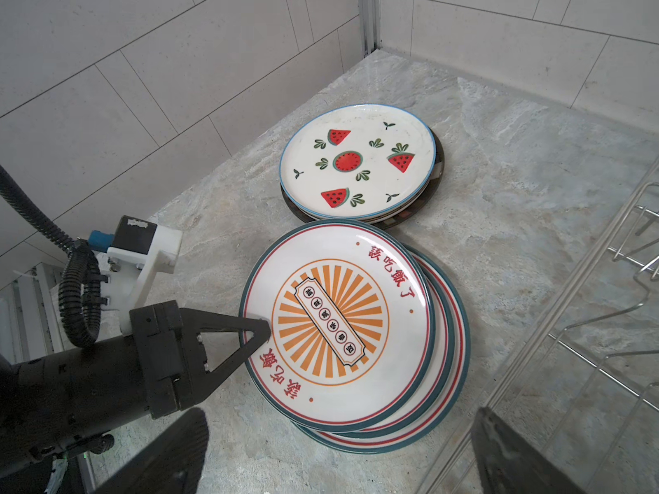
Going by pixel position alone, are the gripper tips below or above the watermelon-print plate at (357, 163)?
In the picture, the gripper tips are below the watermelon-print plate at (357, 163).
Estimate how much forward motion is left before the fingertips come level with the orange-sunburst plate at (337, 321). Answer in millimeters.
154 millimeters along the approach axis.
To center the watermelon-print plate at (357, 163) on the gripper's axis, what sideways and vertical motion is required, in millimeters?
It's 39 millimeters to the right and 35 millimeters up.
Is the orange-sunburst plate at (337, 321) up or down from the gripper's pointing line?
In the tool frame, pointing straight at the orange-sunburst plate at (337, 321) requires the gripper to move down.
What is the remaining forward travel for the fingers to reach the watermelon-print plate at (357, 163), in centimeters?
About 33.3 centimeters, forward only.
